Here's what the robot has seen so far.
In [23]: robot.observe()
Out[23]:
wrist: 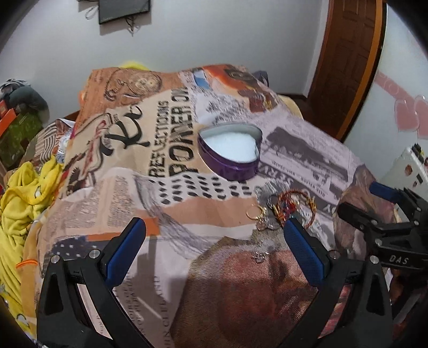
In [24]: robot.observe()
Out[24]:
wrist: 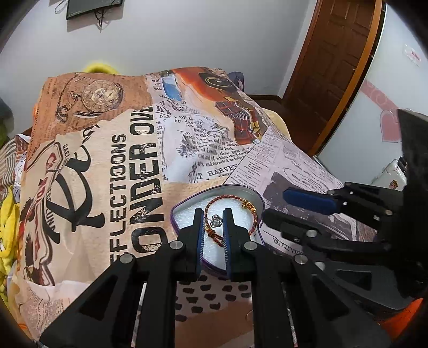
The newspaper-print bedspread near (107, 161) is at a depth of 8in.
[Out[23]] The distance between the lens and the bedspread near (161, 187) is 8in.
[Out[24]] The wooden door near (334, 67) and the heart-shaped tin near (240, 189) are 74in apart.
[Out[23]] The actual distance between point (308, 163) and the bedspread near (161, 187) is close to 9in.
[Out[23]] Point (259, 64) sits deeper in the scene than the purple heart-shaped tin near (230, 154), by 45in.
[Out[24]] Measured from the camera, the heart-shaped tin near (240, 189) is 7in away.
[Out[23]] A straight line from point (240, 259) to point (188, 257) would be 2in long.
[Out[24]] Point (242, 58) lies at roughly 51in from the camera.
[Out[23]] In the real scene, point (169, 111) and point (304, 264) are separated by 13in, point to point.
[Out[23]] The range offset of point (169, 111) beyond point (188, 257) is 8in.
